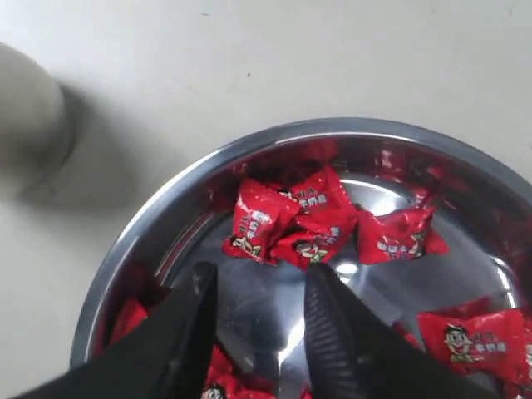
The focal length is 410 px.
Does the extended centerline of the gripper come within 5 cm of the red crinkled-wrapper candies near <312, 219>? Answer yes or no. Yes.
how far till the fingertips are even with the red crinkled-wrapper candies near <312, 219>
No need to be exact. ~7 cm.
